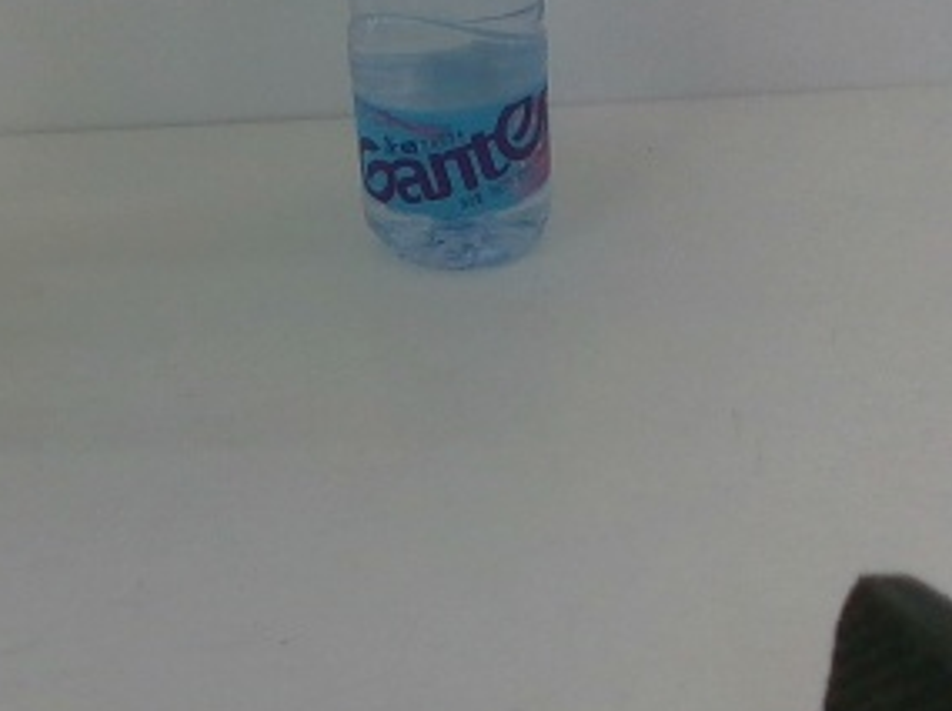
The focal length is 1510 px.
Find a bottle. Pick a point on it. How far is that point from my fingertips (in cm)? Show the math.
Where the fingertips would meet: at (367, 687), depth: about 11.9 cm
Bottle: at (452, 81), depth: about 47.8 cm
Forward = object depth - fingertip depth = 47.8 - 11.9 = 35.9 cm
Right of the fingertips: about 4.7 cm
Down from the fingertips: about -9.6 cm
Straight-line distance = sqrt(forward^2 + right^2 + down^2) = sqrt(35.9^2 + 4.7^2 + (-9.6)^2) = 37.5 cm
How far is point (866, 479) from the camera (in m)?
0.398
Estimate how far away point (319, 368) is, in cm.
46.7
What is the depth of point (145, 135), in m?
0.637
